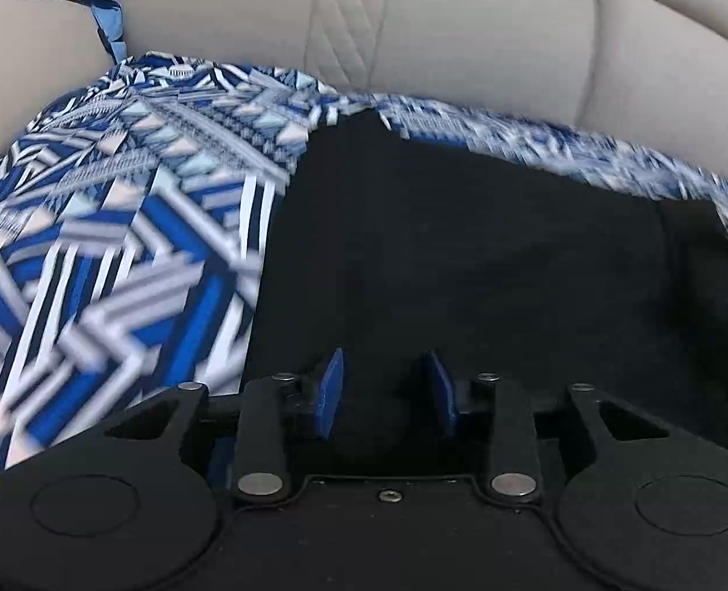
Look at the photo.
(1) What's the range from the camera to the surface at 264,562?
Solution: Roughly 4.8 centimeters
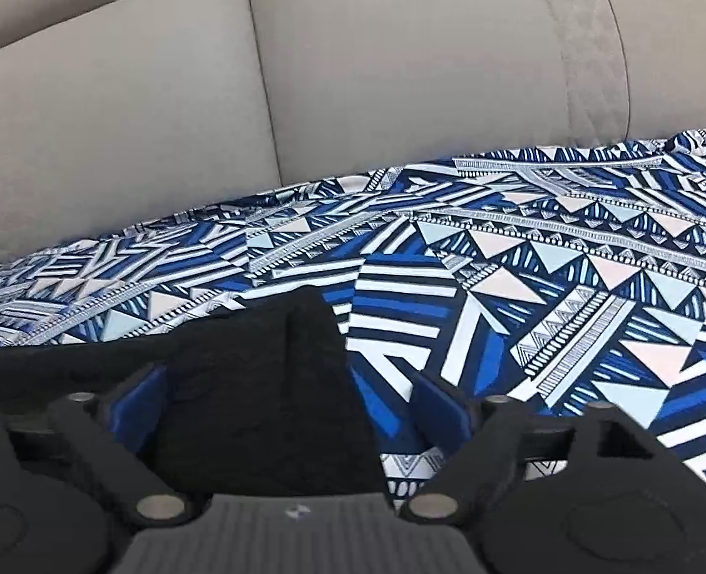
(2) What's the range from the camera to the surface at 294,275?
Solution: Roughly 25.9 centimeters
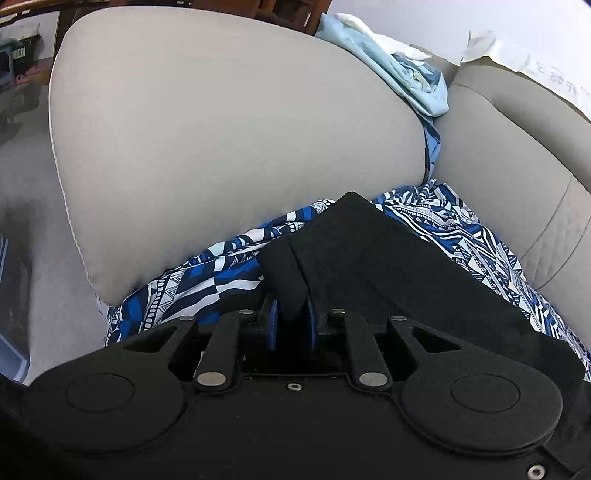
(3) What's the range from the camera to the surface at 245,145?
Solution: Roughly 20.0 centimeters
